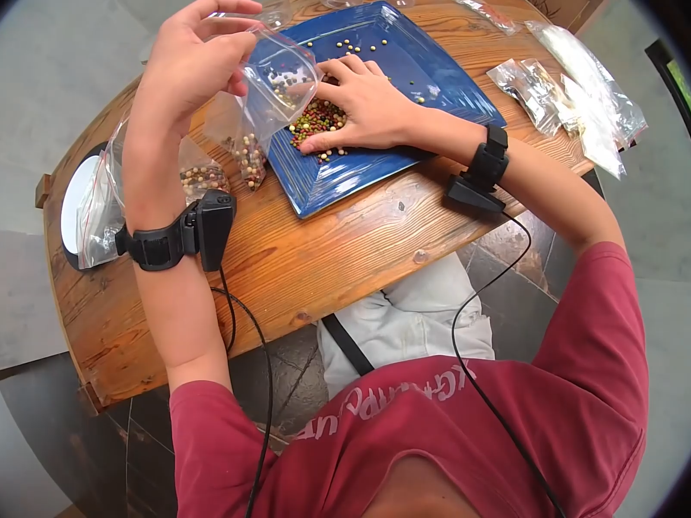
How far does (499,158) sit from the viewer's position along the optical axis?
21.9 centimetres

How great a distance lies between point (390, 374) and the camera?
330 mm

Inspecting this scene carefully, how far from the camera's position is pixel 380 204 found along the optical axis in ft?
1.017

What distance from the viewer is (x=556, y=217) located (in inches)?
8.31

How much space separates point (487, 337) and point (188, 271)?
0.464m

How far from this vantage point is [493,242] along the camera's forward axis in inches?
41.34

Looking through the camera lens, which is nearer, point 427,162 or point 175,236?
point 175,236

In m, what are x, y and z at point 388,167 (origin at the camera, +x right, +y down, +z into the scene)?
(0.051, -0.106, 0.294)

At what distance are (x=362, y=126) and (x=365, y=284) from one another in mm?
179

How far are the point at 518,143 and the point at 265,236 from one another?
310 millimetres

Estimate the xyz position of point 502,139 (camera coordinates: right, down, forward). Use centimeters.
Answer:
(16.0, -12.1, 21.6)

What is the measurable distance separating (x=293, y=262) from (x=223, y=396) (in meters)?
0.171

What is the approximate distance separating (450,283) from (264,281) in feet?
0.941

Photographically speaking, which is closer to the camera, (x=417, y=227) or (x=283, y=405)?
(x=417, y=227)

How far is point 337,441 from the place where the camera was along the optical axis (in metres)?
0.203

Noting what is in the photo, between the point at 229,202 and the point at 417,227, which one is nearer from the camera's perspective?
the point at 229,202

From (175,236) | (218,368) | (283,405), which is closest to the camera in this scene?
(175,236)

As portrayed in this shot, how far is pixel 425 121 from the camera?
247 millimetres

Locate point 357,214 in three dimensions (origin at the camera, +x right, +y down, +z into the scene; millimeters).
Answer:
(15, -52, 311)

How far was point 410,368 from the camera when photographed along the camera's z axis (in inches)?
12.97

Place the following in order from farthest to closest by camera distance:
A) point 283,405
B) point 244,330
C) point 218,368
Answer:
point 283,405 → point 244,330 → point 218,368

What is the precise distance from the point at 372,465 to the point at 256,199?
31.9cm

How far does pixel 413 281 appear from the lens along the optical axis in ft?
1.361
